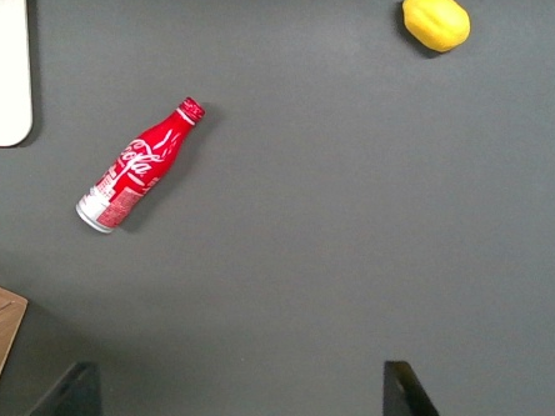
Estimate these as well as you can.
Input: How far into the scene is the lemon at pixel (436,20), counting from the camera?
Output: 21.3 inches
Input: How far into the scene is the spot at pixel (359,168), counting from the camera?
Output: 23.6 inches
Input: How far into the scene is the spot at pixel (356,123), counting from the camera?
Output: 23.4 inches
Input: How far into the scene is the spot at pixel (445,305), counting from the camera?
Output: 24.6 inches
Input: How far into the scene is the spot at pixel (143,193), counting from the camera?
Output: 22.0 inches
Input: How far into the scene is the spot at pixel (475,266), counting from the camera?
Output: 24.4 inches
